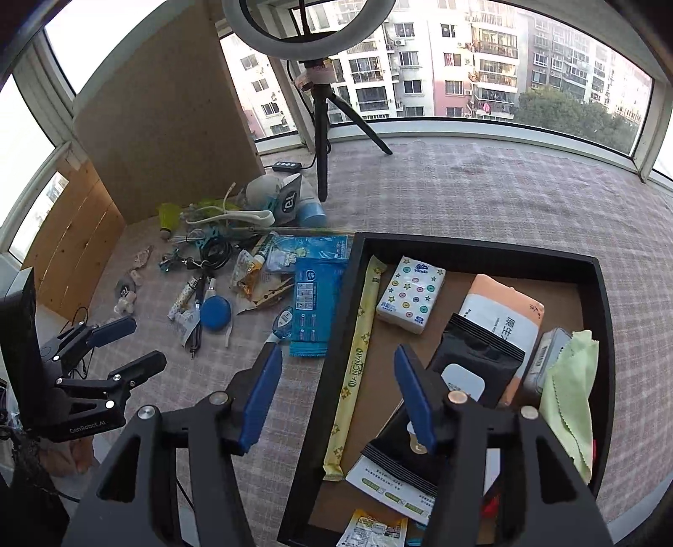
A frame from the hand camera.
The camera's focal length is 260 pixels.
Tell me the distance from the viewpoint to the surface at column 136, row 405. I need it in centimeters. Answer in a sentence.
The depth of the surface at column 136, row 405 is 30 centimeters.

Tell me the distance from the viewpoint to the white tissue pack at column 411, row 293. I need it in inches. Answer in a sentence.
The white tissue pack at column 411, row 293 sits 10 inches from the camera.

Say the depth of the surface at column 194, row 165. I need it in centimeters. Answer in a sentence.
The z-distance from the camera to the surface at column 194, row 165 is 43 centimeters.

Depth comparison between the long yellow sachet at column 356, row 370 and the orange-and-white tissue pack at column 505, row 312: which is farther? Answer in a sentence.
Comparing the long yellow sachet at column 356, row 370 with the orange-and-white tissue pack at column 505, row 312, the object at greater depth is the long yellow sachet.

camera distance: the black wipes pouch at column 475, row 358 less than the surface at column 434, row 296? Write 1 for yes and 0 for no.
1

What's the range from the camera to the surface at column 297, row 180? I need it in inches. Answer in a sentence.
The estimated depth of the surface at column 297, row 180 from the camera is 15 inches.

